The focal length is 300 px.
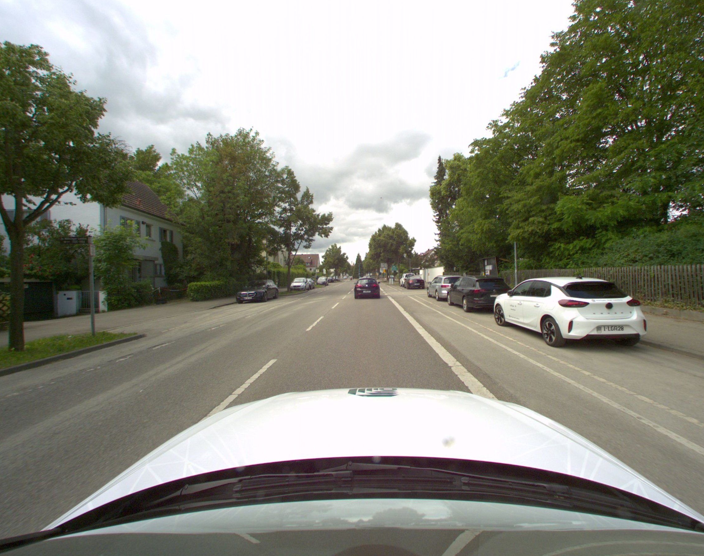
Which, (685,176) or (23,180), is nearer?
(23,180)

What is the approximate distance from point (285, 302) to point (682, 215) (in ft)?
64.0

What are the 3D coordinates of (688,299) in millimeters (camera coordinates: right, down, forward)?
(9077, 559, 7567)

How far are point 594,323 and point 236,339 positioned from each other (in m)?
7.94

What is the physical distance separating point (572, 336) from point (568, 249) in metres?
9.44

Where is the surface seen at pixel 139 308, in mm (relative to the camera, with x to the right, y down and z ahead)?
(-11760, 1679, 17446)

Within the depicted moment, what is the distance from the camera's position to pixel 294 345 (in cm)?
687

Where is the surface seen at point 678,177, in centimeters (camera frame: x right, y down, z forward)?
(1181, -358, 1013)

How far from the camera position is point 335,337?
769 cm

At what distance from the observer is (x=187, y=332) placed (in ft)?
31.0

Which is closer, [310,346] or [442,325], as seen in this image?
[310,346]

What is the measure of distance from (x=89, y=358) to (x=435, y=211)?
129 ft

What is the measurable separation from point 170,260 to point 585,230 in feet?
95.9

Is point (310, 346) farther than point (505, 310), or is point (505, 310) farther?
point (505, 310)

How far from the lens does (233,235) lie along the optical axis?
2498cm

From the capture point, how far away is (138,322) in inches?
490

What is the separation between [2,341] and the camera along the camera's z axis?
8617 millimetres

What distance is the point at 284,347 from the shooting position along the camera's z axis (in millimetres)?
6710

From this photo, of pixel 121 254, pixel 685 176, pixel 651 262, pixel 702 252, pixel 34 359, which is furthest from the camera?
pixel 121 254

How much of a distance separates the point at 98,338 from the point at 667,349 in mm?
13274

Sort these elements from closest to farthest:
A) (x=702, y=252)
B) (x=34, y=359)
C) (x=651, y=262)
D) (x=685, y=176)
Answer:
(x=34, y=359) < (x=702, y=252) < (x=651, y=262) < (x=685, y=176)

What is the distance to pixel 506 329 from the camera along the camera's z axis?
804 centimetres

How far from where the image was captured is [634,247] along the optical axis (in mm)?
9476
